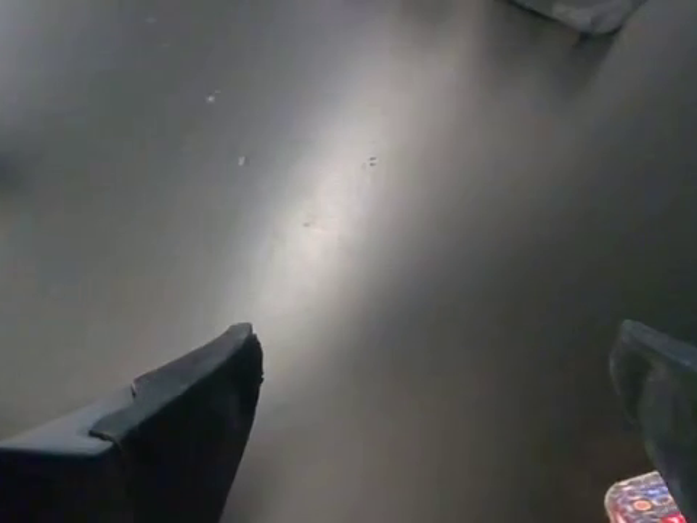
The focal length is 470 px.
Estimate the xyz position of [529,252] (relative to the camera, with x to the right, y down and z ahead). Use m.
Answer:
(0.107, -0.006, 0.269)

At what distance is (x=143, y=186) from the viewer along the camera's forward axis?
0.30 metres

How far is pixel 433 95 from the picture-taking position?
11.11 inches

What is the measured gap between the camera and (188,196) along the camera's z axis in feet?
0.98

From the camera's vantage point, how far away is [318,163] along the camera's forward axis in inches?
11.36

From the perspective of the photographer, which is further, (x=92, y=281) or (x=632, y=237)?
(x=92, y=281)

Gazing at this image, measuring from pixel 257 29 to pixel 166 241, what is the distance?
143 mm

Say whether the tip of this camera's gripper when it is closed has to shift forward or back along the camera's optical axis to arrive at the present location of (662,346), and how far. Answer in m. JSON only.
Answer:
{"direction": "back", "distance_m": 0.024}

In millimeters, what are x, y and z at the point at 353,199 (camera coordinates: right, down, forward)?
(4, -37, 284)

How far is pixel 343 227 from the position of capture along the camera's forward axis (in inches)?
11.16

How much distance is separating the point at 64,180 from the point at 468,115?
0.25 m

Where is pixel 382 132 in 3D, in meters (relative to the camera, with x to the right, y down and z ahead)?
(0.021, -0.078, 0.285)

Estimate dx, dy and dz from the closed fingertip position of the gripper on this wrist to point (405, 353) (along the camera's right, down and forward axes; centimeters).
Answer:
(1.3, 3.4, 16.6)

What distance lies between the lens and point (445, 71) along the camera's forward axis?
0.926 ft

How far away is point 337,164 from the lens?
0.941ft

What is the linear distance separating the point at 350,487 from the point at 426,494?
4.4 centimetres

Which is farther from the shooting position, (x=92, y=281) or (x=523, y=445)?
(x=92, y=281)

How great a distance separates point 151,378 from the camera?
80mm

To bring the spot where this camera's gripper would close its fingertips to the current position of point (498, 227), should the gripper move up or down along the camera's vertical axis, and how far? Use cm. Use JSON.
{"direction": "up", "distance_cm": 4.0}

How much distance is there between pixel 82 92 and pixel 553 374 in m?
0.34

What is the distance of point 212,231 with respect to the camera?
294mm

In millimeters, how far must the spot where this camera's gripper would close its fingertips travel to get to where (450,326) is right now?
169

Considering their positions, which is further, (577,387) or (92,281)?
(92,281)

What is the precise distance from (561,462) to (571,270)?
0.11 meters

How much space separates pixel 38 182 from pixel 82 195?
3.0 cm
